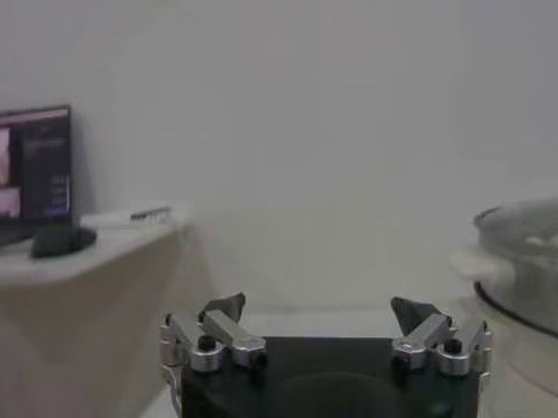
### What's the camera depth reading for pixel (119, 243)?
The picture puts pixel (119, 243) at a depth of 22.6in.

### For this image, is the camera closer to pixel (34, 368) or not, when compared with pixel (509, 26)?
no

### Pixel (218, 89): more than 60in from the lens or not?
no

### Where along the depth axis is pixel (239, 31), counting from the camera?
The camera is separated from pixel (239, 31) by 27.6in.

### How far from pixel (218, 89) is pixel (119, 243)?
Pixel (218, 89) lies at a distance from pixel (119, 243) of about 13.5in.

